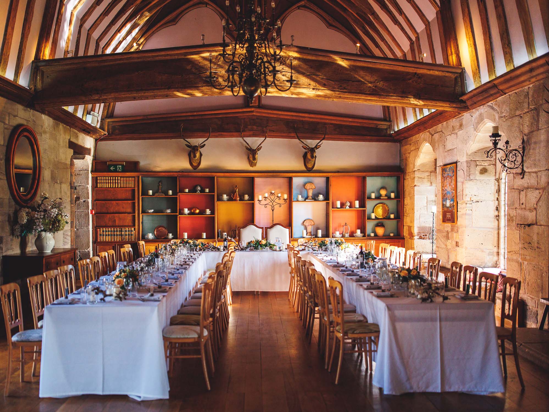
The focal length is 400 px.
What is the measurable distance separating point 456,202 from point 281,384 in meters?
5.11

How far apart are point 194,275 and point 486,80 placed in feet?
17.9

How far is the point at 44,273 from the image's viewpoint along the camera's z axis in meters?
4.12

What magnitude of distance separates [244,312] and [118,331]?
3130mm

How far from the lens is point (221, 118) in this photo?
10.0m

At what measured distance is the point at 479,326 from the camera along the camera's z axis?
12.0 ft

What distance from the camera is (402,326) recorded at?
361 centimetres

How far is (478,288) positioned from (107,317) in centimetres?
384

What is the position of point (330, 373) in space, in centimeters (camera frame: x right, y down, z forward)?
(57, 170, 409)

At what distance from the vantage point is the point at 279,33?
15.7 ft

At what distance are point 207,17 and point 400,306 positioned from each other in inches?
283

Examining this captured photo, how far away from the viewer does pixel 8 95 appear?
5730 millimetres

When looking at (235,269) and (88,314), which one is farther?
(235,269)

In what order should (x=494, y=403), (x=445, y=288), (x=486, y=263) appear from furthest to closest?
(x=486, y=263)
(x=445, y=288)
(x=494, y=403)

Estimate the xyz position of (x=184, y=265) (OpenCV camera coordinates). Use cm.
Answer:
(-138, 90, 609)

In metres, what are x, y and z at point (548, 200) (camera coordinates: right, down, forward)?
(3.41, -0.06, 5.08)

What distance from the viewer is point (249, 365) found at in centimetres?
427

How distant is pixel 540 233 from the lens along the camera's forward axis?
16.7 feet

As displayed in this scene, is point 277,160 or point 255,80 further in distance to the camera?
point 277,160

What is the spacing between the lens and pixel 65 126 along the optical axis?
795cm

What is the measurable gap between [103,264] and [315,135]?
6.10m

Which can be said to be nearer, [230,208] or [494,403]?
[494,403]

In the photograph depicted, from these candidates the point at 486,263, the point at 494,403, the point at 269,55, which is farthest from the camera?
the point at 486,263
